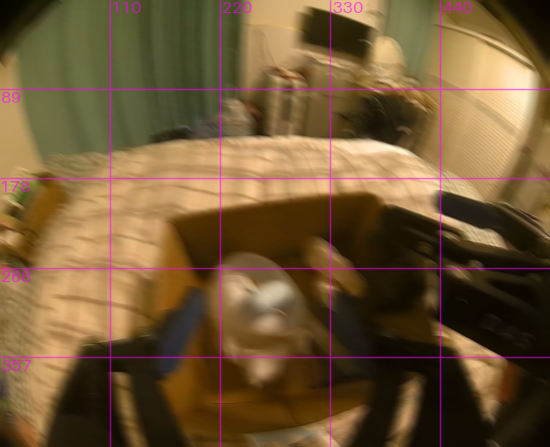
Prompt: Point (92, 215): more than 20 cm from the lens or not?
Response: Yes.

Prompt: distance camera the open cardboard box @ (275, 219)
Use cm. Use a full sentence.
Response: The open cardboard box @ (275, 219) appears at a camera distance of 21.5 cm.

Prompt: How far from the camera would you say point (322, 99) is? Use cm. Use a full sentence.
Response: The camera's distance to point (322, 99) comes out to 155.8 cm.

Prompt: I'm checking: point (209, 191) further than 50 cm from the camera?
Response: No.

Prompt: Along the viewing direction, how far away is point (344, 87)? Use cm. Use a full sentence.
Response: The depth of point (344, 87) is 150.4 cm.

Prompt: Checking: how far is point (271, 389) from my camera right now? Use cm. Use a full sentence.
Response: The camera's distance to point (271, 389) comes out to 17.7 cm.

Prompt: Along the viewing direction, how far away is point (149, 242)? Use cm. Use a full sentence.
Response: In this image, the depth of point (149, 242) is roughly 25.5 cm.

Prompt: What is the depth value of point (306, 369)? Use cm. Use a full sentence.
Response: The distance from the camera to point (306, 369) is 19.2 cm.

